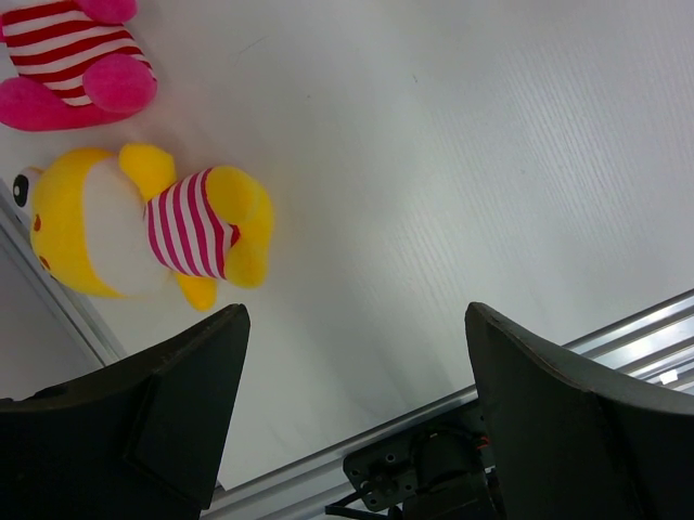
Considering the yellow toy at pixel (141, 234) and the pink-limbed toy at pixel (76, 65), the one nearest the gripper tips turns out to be the yellow toy.
